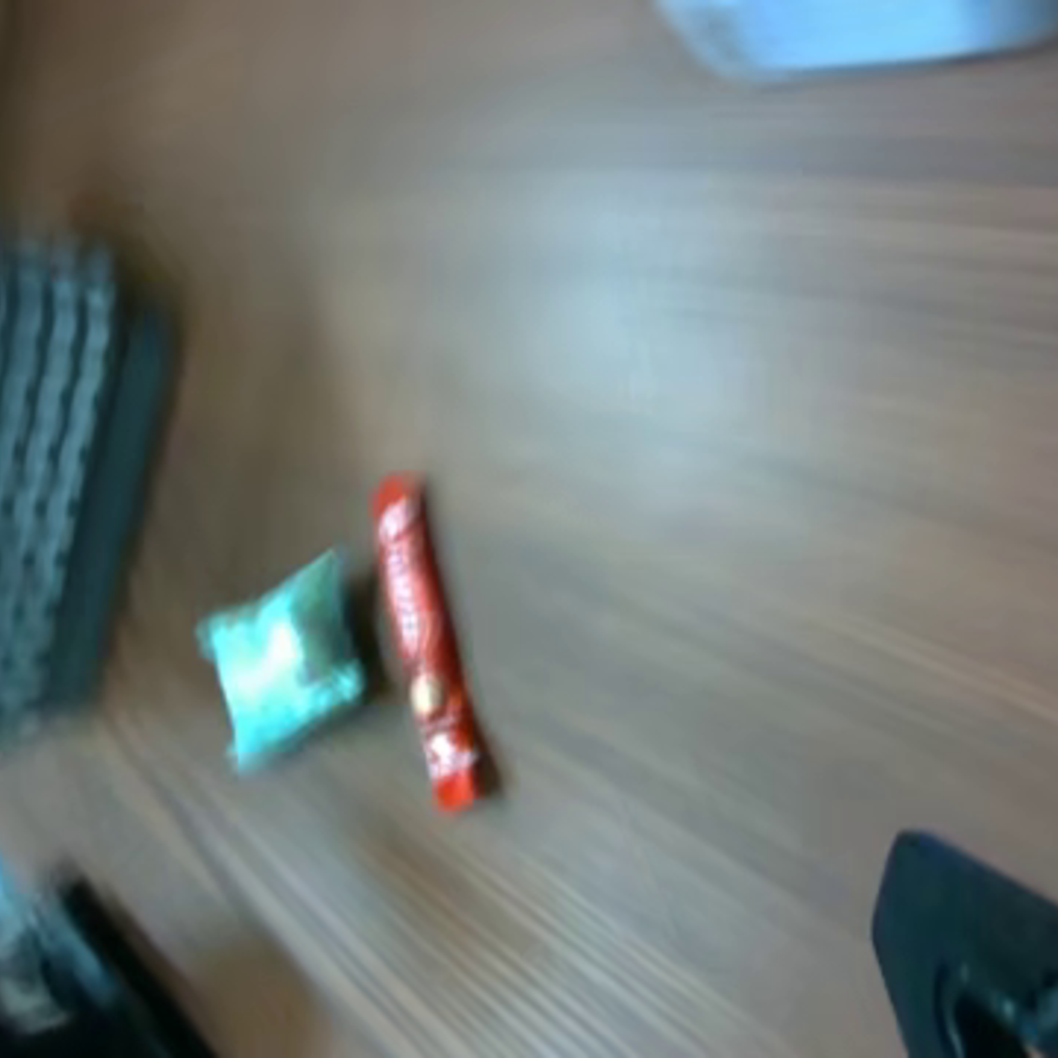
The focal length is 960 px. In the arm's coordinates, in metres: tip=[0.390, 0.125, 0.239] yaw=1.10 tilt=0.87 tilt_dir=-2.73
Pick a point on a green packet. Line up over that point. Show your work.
Green packet: pixel (280, 645)
Going straight down, the gripper lands at: (1007, 695)
Offset right in the picture ≈ -0.316 m
Offset up in the picture ≈ 0.005 m
Picture right, in the arm's axes = (cos(yaw), sin(yaw)) = (cos(1.10), sin(1.10)) = (0.454, 0.891)
Picture up, in the arm's axes = (-sin(yaw), cos(yaw)) = (-0.891, 0.454)
Move = offset right × picture right + offset up × picture up = -0.316 × (0.454, 0.891) + 0.005 × (-0.891, 0.454) = (-0.148, -0.279) m
New position = tip + move = (0.390, 0.125) + (-0.148, -0.279) = (0.242, -0.154) m
Length of the move = √((-0.148)² + (-0.279)²) = 0.316 m
Lined up before the move (within 0.02 m)? 0.316 ≥ 0.02, so no
